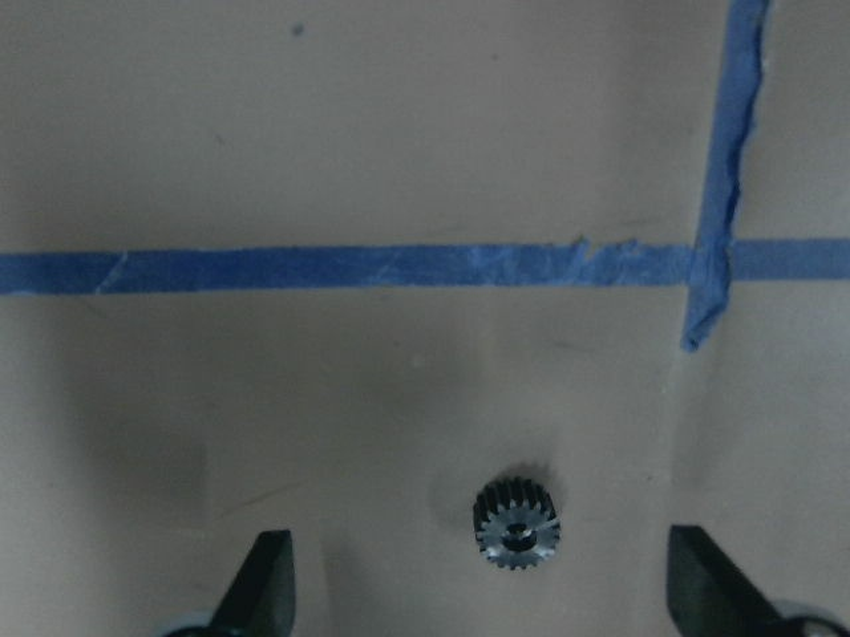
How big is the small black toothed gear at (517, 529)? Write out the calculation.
Physical size ≈ 2.3 cm
Edges: (510, 480), (523, 568)
Size in pixels = sqrt((523 - 510)^2 + (568 - 480)^2) = 89 px
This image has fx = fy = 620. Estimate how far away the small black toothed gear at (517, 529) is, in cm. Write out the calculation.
Depth = focal length * physical size / size in pixels = 620 * 2.3 / 89 = 16.0 cm
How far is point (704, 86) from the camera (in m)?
0.13
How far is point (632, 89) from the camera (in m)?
0.13
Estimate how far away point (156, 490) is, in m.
0.16
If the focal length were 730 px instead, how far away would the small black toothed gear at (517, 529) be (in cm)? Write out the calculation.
Depth = focal length * physical size / size in pixels = 730 * 2.3 / 89 = 18.9 cm
